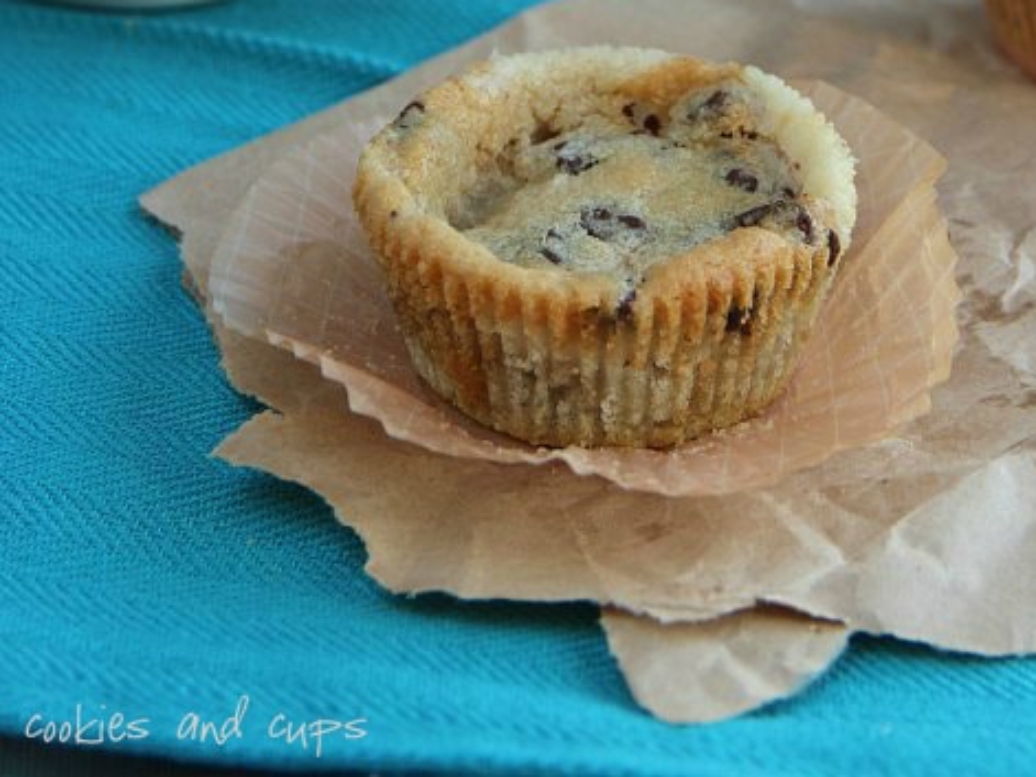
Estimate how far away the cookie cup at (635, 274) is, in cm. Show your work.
Edge pixels: (353, 208), (859, 208)
True span ≈ 9.1 cm
Span in the image = 859 - 353 = 506 px
Focal length ≈ 4750 px
Depth = focal length × true span / span in the image = 4750 × 9.1 / 506 = 85.4 cm
